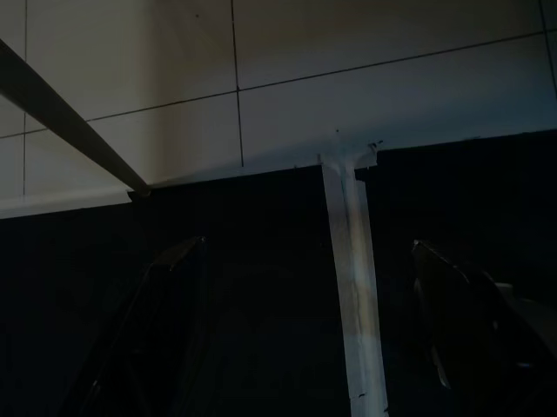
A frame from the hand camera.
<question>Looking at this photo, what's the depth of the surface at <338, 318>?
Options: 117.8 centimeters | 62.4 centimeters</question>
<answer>62.4 centimeters</answer>
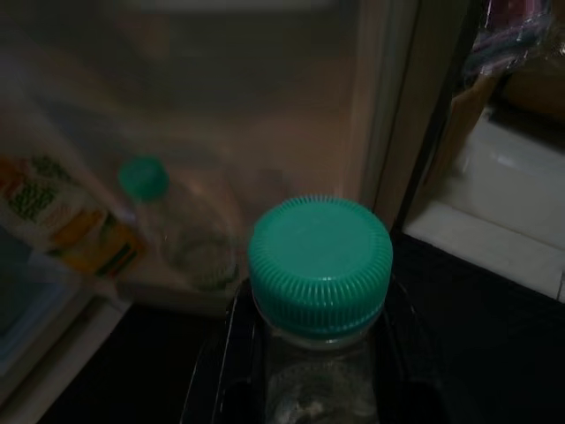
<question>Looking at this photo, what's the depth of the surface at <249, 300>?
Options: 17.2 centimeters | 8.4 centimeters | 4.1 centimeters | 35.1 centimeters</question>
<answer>8.4 centimeters</answer>
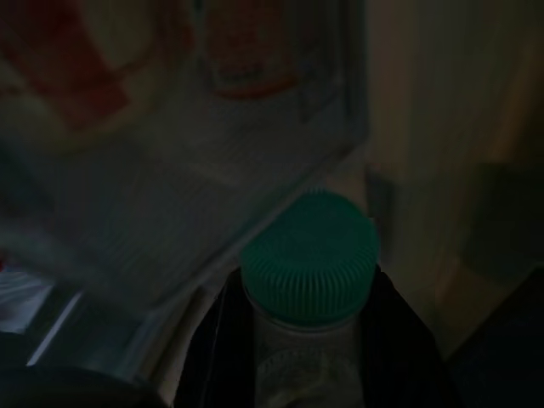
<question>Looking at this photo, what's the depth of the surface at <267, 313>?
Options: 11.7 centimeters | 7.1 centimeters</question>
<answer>7.1 centimeters</answer>
